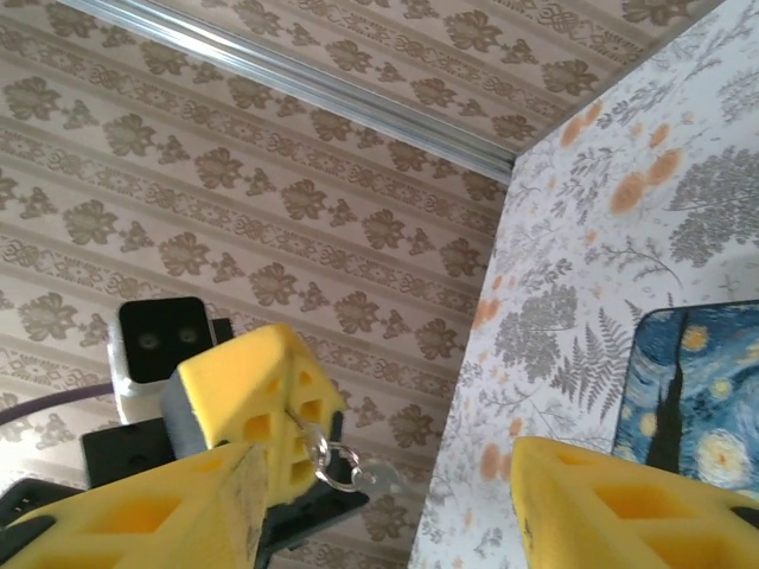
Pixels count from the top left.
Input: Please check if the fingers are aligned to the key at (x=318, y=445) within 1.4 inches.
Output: No.
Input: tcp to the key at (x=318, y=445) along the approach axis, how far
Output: 2.2 inches.
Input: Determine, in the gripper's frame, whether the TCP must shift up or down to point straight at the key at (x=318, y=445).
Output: Down.
